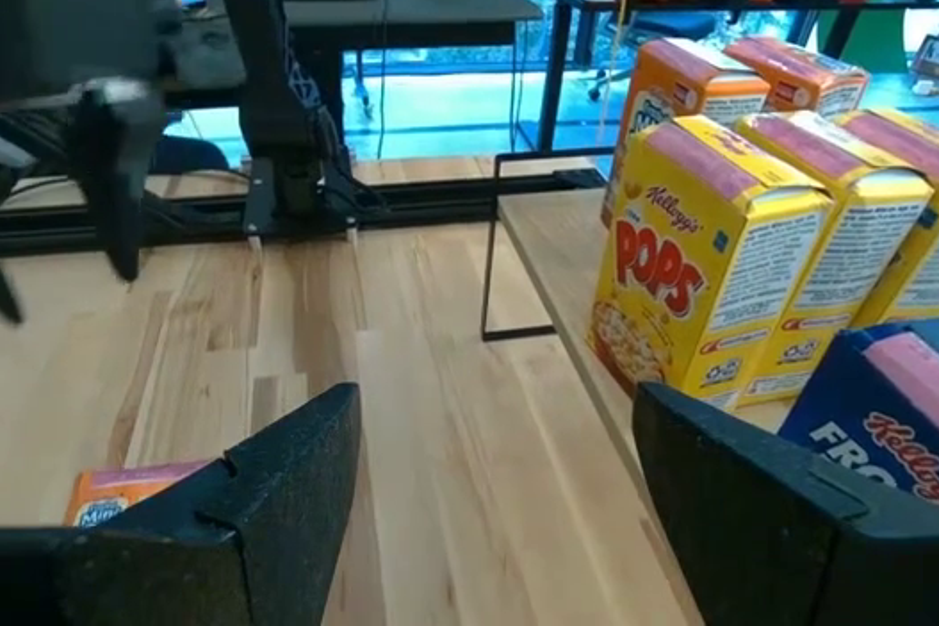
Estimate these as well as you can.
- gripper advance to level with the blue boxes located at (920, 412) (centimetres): 1.7
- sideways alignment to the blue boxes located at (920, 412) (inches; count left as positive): -3.8
